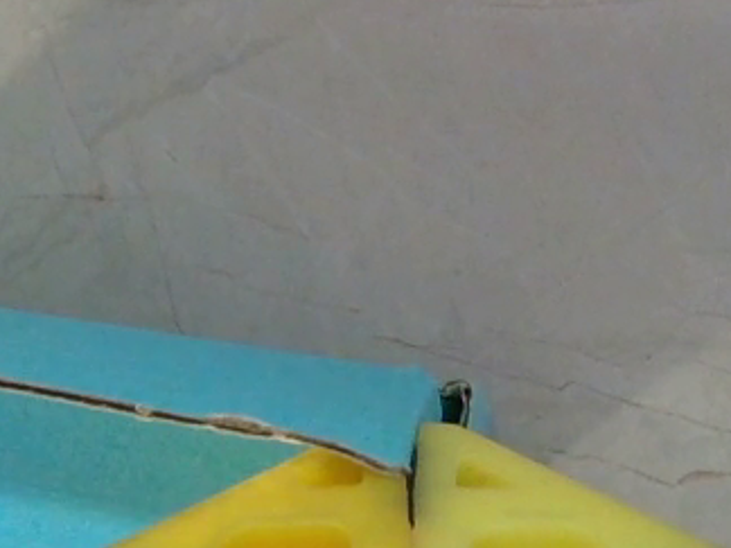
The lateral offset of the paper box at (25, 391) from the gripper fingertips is 1.7 inches to the left.
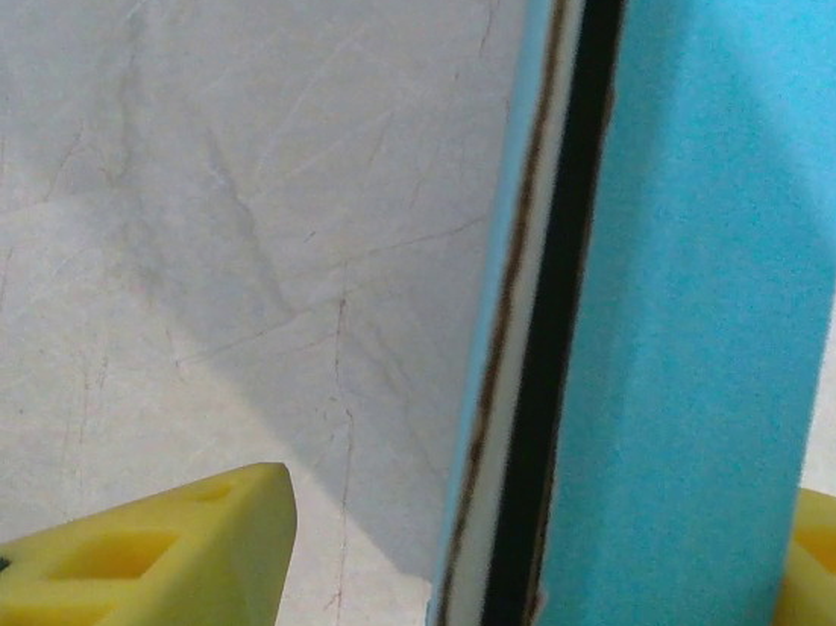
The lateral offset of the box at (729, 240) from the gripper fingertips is 0.9 inches to the right.
